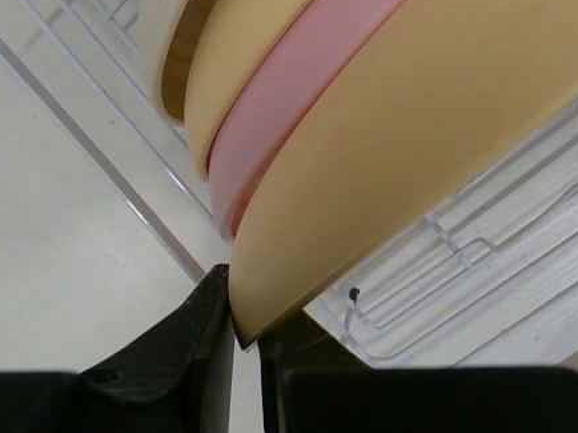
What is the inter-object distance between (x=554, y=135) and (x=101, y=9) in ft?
0.816

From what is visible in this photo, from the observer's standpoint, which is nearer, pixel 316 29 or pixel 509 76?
pixel 509 76

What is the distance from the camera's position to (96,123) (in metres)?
0.298

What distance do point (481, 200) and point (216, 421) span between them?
23.5 cm

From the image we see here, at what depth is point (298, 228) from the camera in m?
0.092

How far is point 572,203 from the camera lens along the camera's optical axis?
282mm

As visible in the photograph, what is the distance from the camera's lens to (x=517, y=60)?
0.066 meters

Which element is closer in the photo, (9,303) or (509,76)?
(509,76)

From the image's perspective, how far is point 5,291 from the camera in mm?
330

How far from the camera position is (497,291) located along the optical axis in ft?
0.974

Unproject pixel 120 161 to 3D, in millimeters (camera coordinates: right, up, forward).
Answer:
(-99, 32, 302)

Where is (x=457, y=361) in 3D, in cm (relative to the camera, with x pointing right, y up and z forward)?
(9.9, -8.6, 30.9)

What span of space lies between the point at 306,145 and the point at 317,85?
0.42 inches

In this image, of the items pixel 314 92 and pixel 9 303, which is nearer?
pixel 314 92

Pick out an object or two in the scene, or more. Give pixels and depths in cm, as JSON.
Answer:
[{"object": "pink plate", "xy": [357, 17], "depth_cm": 8.4}]

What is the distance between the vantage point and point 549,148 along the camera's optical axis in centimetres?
27.6

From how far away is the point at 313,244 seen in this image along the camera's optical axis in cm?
9.0

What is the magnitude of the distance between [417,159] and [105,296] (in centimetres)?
28.9
